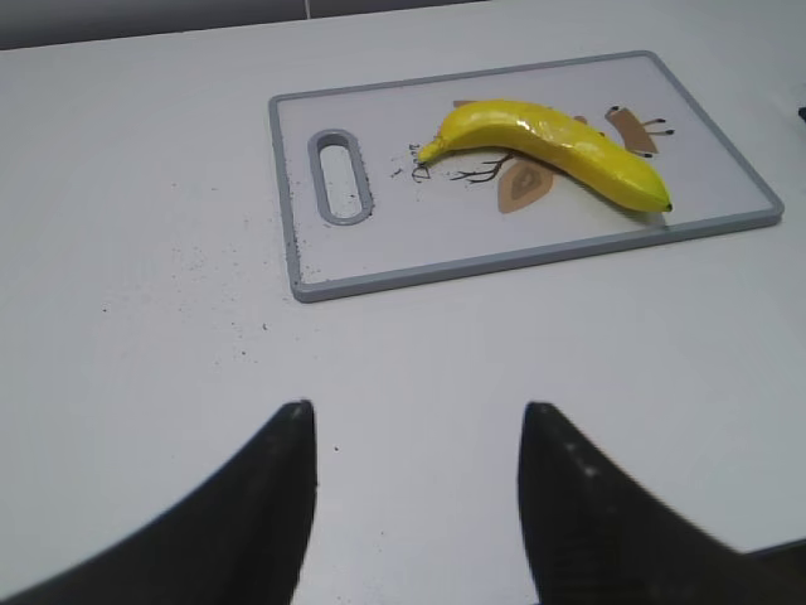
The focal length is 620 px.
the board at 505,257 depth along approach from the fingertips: 31cm.
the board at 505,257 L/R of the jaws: Right.
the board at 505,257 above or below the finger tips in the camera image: Above.
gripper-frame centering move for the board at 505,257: Right: 6cm; down: 6cm.
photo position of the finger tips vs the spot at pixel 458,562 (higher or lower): Higher.
